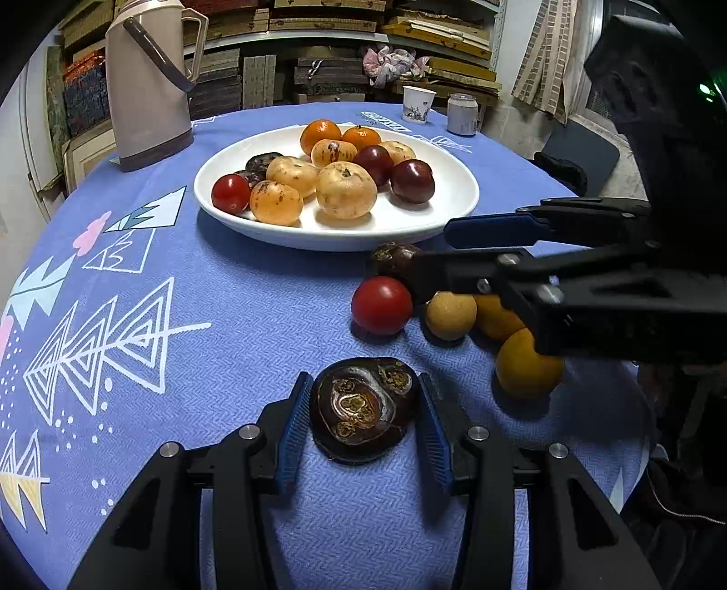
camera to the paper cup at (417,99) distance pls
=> 46.2 cm
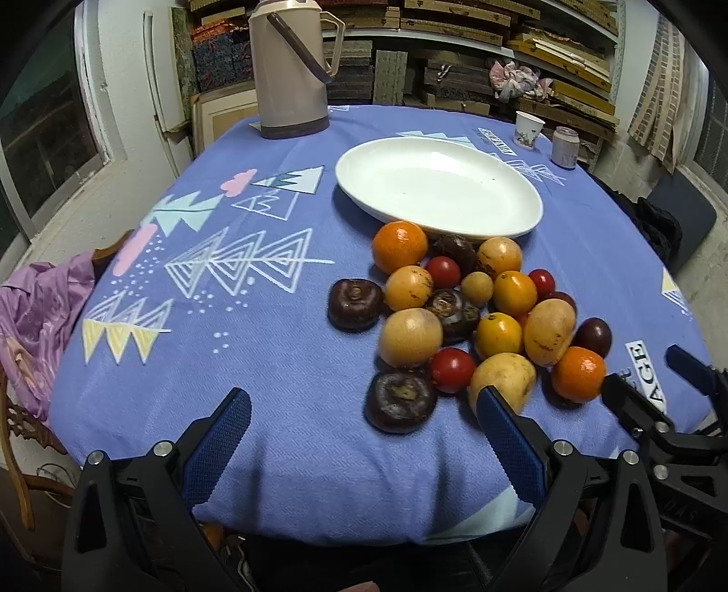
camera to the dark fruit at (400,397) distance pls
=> 15.7 cm
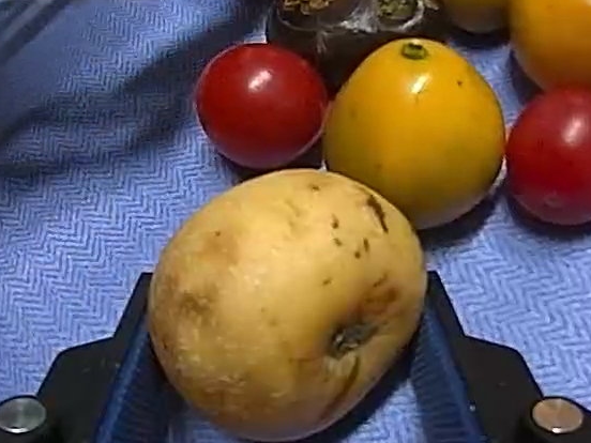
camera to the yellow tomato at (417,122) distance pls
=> 12.1 cm
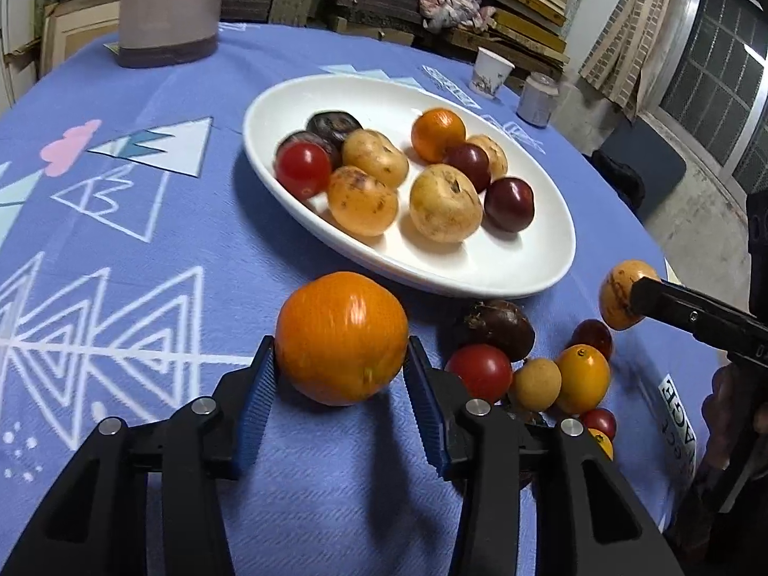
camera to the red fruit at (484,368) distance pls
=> 12.4 cm
